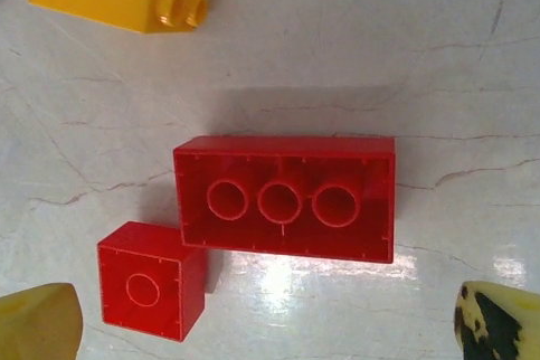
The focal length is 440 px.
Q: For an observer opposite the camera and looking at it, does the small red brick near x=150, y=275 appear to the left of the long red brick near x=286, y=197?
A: no
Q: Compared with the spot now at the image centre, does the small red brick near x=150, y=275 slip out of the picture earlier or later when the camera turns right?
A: earlier
